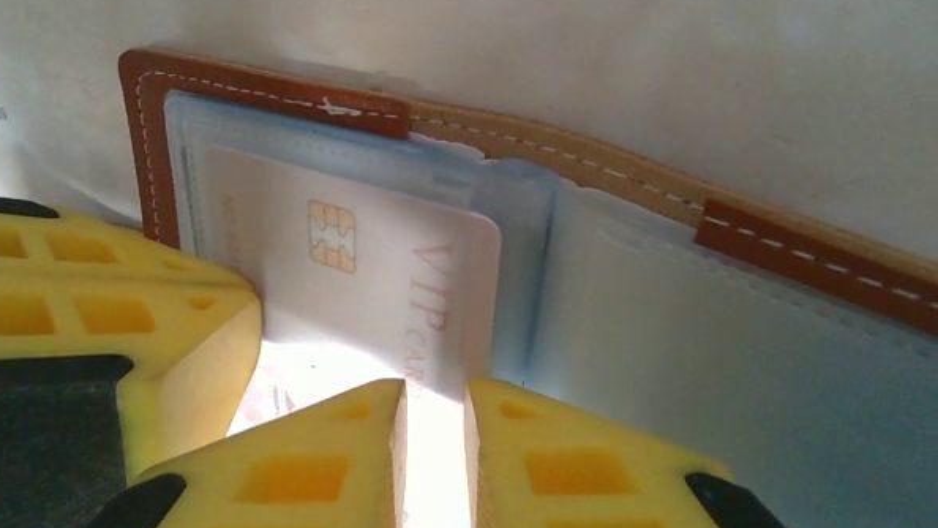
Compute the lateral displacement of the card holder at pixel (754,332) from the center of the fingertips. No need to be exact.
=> The sideways correction needed to align the end effector with the card holder at pixel (754,332) is 4 centimetres to the right.
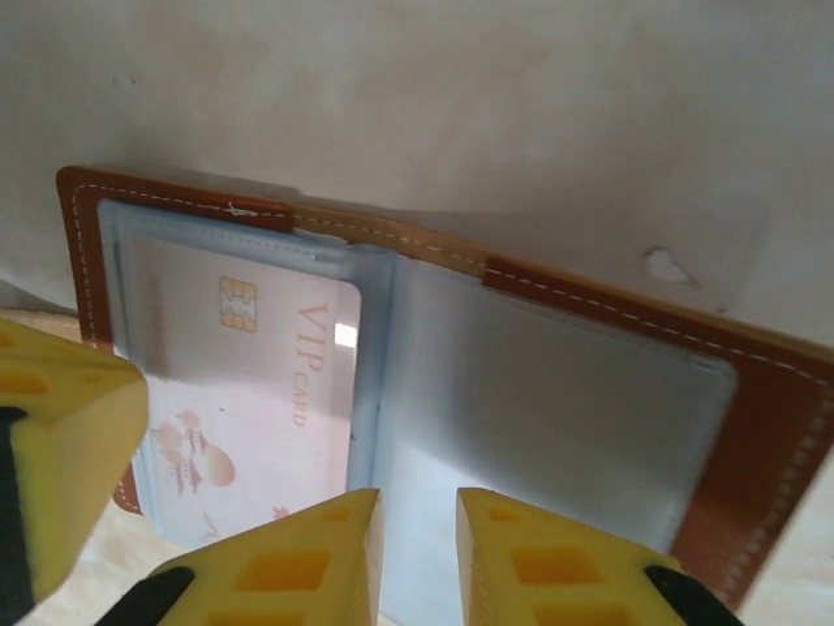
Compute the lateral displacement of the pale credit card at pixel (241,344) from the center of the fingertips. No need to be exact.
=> The sideways correction needed to align the end effector with the pale credit card at pixel (241,344) is 4 centimetres to the left.
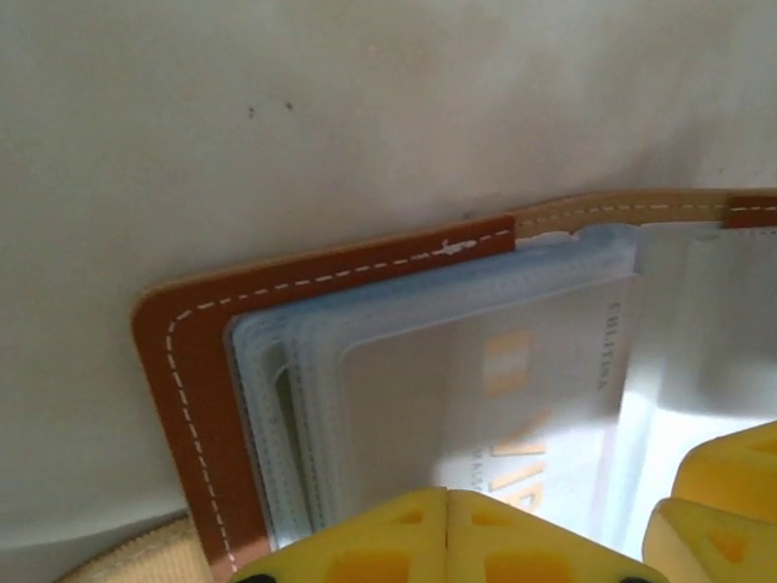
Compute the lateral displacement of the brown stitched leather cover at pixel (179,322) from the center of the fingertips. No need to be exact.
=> The sideways correction needed to align the end effector with the brown stitched leather cover at pixel (179,322) is 3 centimetres to the left.
